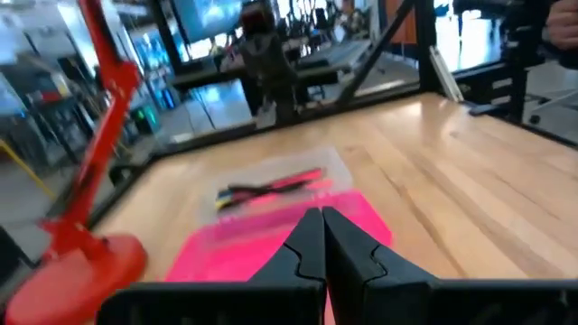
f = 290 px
1. camera to pixel 170,272 distance pls
34.3 cm
2. camera to pixel 100,290 distance pls
32.5 cm
3. camera to pixel 490,273 distance pls
24.8 cm
4. camera to pixel 317,179 distance pls
45.9 cm
